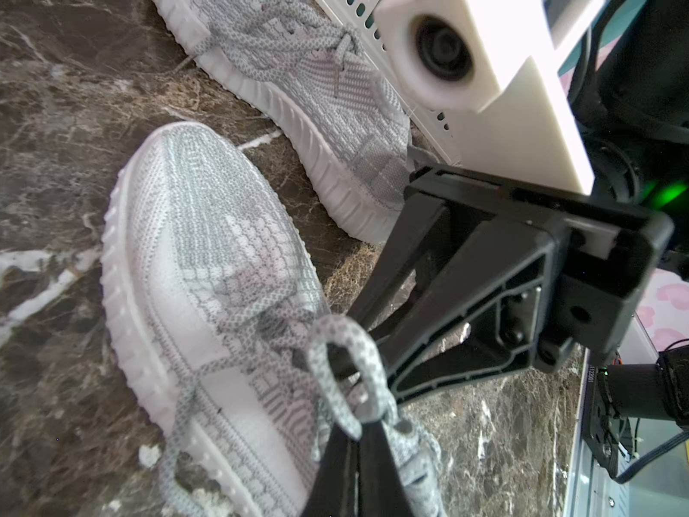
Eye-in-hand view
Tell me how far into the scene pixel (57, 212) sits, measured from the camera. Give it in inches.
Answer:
Measured from the camera, pixel (57, 212) is 5.3 in away.
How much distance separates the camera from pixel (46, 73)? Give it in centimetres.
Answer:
Pixel (46, 73) lies at roughly 14.7 cm from the camera.
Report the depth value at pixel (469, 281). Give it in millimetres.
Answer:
Looking through the camera, pixel (469, 281) is about 98 mm away.
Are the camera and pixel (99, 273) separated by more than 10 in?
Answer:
No.
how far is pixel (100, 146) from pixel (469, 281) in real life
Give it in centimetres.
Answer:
The 3D distance between pixel (469, 281) and pixel (100, 146) comes to 18.4 cm.
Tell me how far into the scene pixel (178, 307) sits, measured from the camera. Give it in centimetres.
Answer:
In this image, the depth of pixel (178, 307) is roughly 12.3 cm.
